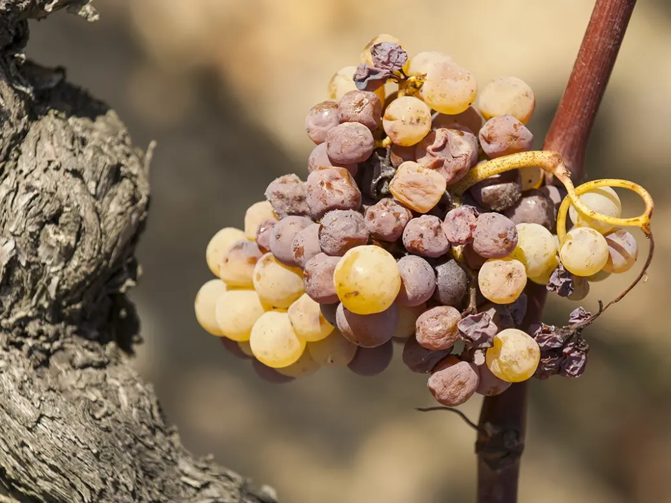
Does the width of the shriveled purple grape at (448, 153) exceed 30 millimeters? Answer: No.
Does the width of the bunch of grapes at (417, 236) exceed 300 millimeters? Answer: No.
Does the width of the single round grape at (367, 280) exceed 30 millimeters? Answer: No.
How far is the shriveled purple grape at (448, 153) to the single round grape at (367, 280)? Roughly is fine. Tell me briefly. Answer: Just about 39 millimeters.
